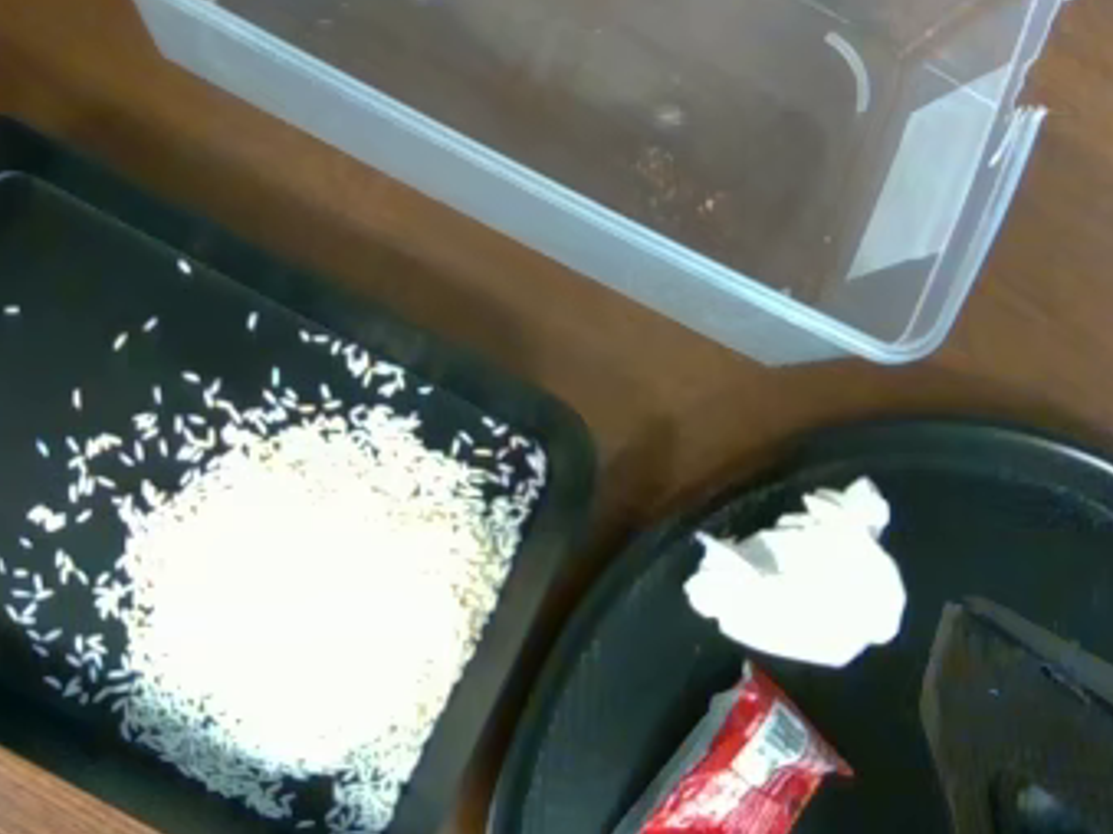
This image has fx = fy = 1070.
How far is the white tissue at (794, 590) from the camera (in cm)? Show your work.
Actual size ≈ 6.5 cm
Opposite edges: (717, 620), (889, 555)
Size in the image = sqrt((889 - 717)^2 + (620 - 555)^2) = 184 px
Distance from the camera = focal length * actual size / size in the image = 1070 * 6.5 / 184 = 37.8 cm
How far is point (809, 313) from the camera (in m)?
0.35
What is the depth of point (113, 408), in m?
0.41
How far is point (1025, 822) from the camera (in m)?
0.08
